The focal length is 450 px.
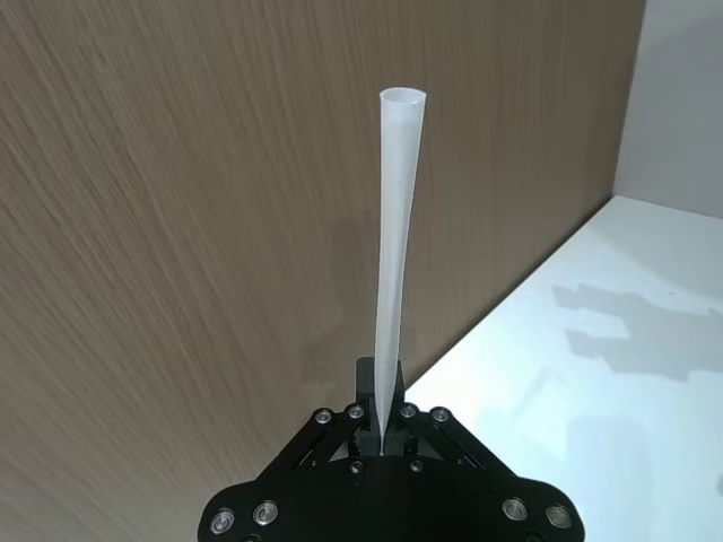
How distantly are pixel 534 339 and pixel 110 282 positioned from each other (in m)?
0.40

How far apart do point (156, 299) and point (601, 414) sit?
36.5 cm

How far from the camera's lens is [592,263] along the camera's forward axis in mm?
546

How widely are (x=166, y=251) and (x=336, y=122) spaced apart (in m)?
0.12

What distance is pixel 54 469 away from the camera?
221 millimetres

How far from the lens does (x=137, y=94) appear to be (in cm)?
18.7

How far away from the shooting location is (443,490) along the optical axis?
0.418 feet

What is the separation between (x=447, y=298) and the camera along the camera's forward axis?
17.02 inches

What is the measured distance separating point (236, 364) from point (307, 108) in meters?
0.16

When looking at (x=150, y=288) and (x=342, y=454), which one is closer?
(x=342, y=454)

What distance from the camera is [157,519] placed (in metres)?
0.28

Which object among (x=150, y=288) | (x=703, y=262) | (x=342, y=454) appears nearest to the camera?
(x=342, y=454)

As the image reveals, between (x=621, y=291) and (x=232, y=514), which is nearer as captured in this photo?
(x=232, y=514)

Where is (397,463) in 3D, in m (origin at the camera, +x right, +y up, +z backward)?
(0.011, -0.058, -0.135)

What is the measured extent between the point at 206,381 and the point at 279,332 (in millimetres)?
55

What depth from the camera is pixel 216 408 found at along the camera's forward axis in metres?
0.28

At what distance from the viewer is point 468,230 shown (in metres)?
0.41

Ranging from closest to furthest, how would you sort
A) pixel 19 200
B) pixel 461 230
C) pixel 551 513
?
1. pixel 551 513
2. pixel 19 200
3. pixel 461 230

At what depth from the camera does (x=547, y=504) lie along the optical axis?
0.12 meters

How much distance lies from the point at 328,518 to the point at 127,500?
19.9 centimetres

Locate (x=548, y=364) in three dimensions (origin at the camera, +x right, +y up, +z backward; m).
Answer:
(0.183, -0.089, -0.432)

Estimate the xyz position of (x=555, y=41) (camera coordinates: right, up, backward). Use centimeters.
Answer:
(17.6, 21.0, -39.9)
